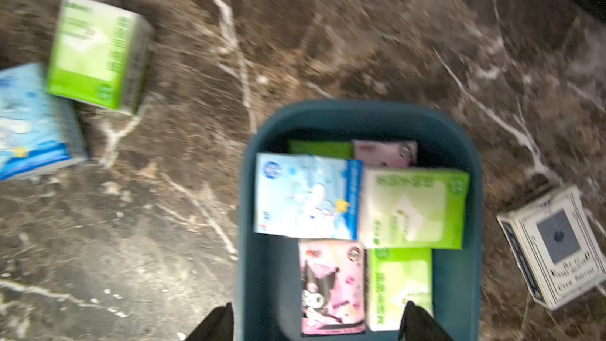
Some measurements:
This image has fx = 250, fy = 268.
With the camera's rightward direction counted as positive, is the sideways correction the gripper needs to line up with the green pack seen at 102,36 negative or positive?
Negative

Which of the green pack seen at 102,36 or the pink cartoon pack seen at 331,259 could be slid right, as the camera sees it, without getting any closer to the other?
The pink cartoon pack

